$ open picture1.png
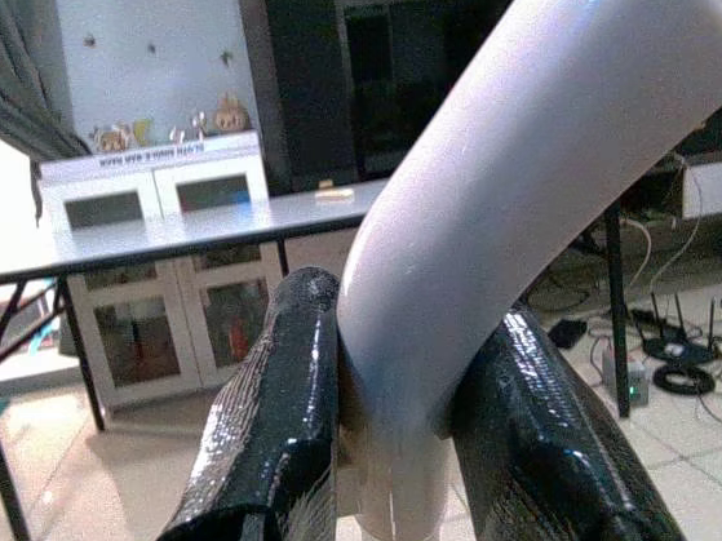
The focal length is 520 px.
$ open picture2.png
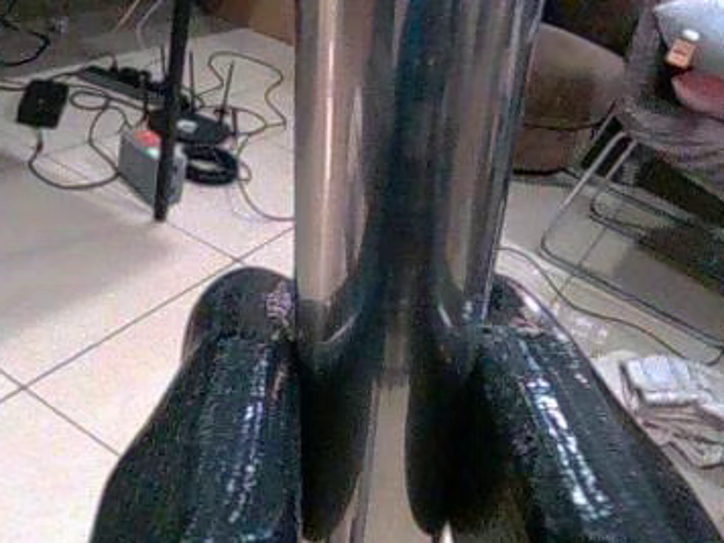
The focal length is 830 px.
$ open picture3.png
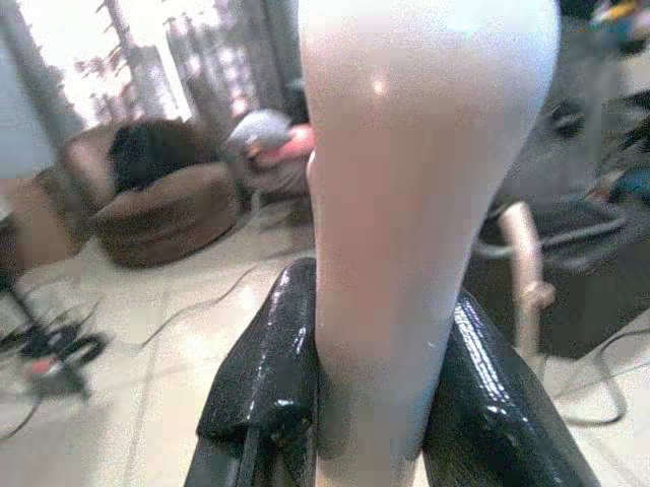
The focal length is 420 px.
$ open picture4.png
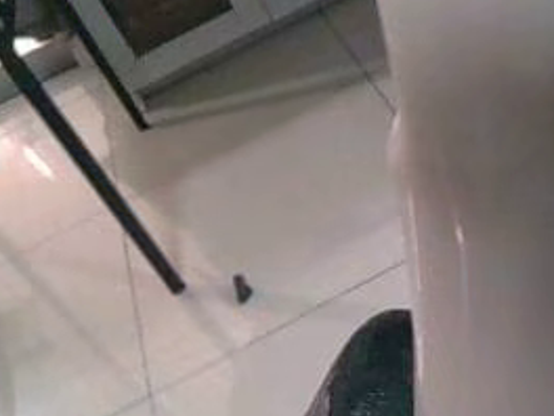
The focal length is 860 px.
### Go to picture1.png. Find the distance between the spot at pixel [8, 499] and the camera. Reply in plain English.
The depth is 43 inches.

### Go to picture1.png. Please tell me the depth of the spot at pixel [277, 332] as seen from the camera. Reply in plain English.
Maybe 3 inches.

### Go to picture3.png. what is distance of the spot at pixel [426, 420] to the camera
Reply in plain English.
It's roughly 3 inches from the lens.

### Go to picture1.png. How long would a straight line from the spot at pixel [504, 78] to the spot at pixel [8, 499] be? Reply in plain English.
Approximately 55 inches.

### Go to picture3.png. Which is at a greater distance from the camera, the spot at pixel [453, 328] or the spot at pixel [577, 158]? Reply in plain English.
Looks like the spot at pixel [577, 158].

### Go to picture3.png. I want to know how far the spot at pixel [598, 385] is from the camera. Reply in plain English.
Around 40 inches.

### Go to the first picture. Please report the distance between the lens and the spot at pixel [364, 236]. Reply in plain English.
I'd estimate 3 inches.

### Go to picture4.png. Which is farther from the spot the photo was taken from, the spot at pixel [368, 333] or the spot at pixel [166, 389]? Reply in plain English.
The spot at pixel [166, 389] sits farther back.

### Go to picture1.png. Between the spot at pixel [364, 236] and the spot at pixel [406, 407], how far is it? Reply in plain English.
Close to 1 inch.

